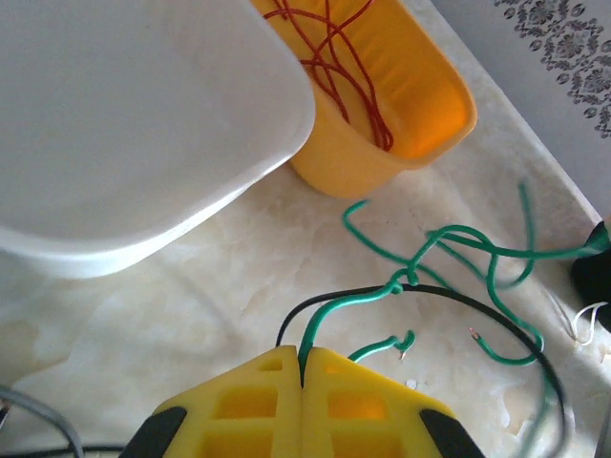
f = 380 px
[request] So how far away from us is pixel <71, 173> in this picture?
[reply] Around 18.2 cm
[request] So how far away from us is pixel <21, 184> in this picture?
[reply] Around 16.9 cm
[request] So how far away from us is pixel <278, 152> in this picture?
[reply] Around 16.6 cm
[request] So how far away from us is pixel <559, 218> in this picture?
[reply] Around 42.5 cm
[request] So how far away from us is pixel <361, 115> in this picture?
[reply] Around 31.7 cm
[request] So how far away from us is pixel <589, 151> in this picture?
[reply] Around 52.6 cm
